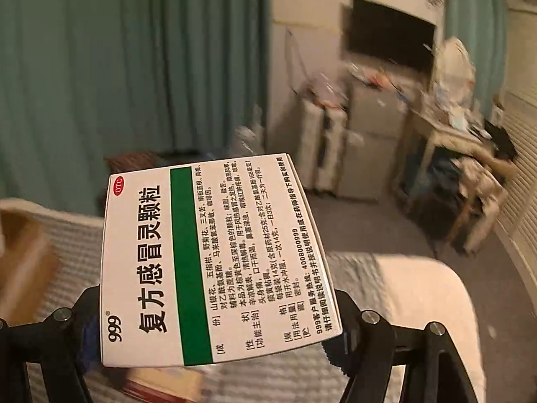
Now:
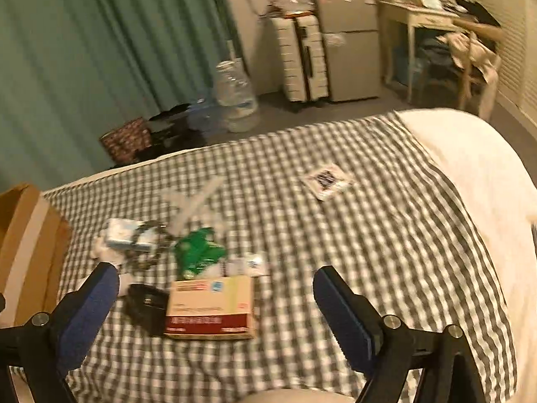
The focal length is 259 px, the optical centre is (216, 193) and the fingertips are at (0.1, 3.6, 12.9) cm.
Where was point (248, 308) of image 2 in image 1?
[190, 396]
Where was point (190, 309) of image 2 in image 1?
[146, 381]
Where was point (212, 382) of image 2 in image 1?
out of view
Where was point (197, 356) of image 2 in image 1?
out of view
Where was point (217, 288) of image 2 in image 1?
[171, 374]
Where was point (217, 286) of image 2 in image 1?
[172, 372]
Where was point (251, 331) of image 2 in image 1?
out of view
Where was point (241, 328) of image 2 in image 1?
out of view
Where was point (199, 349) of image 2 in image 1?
out of view
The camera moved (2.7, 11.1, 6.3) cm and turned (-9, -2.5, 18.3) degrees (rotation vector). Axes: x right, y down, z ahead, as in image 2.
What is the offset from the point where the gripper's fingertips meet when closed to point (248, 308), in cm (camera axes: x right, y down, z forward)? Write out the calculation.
In image 1: (190, 396)
Lens distortion: too large to triangulate
Depth ≈ 25.9 cm
Right of the camera ≈ 3.5 cm
Down from the camera ≈ 12.5 cm
From the fingertips = (right, down, depth) - fingertips = (3.5, 12.5, 25.9) - (0.1, 3.6, 12.9) = (3.4, 8.9, 13.0) cm
Would the fingertips close on that exact spot? no
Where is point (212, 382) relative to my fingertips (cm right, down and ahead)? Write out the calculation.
In image 1: out of view, so can't triangulate
Depth ≈ 23.3 cm
Right of the camera ≈ -0.5 cm
Down from the camera ≈ 21.1 cm
From the fingertips = (right, down, depth) - fingertips = (-0.5, 21.1, 23.3) - (0.1, 3.6, 12.9) = (-0.6, 17.5, 10.4) cm
Would the fingertips close on that exact spot? no
